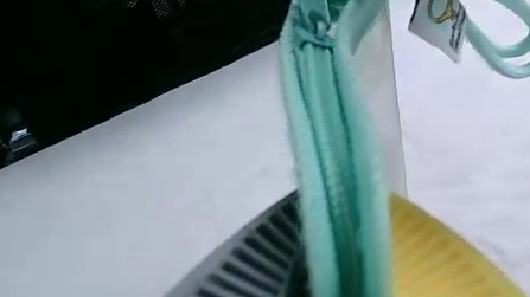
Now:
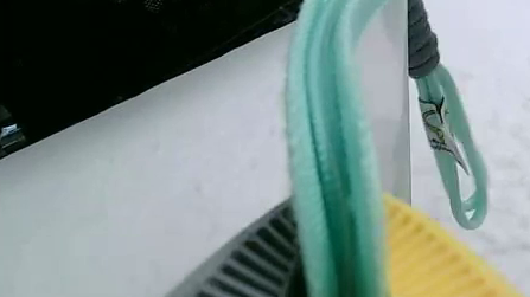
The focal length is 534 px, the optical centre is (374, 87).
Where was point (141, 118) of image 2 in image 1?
[150, 125]
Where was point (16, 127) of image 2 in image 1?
[26, 131]
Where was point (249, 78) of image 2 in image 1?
[258, 86]
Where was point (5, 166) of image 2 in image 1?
[13, 170]
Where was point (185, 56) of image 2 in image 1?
[194, 63]
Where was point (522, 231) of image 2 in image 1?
out of view
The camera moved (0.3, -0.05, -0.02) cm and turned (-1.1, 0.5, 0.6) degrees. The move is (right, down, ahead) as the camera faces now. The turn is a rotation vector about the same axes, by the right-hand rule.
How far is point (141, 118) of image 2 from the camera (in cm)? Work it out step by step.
In image 1: (150, 125)
Lens distortion: small
With the camera's turn undone = (150, 125) rotated by (1.1, -0.5, -0.6) degrees = (145, 117)
Parallax in x = 145 − 141 = 4 px, too small to triangulate
Estimated depth ≈ 46.9 cm
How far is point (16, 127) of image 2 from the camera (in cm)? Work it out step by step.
In image 1: (26, 131)
Lens distortion: small
With the camera's turn undone = (26, 131) rotated by (1.1, -0.5, -0.6) degrees = (20, 125)
Parallax in x = 20 − 16 = 4 px, too small to triangulate
Estimated depth ≈ 68.1 cm
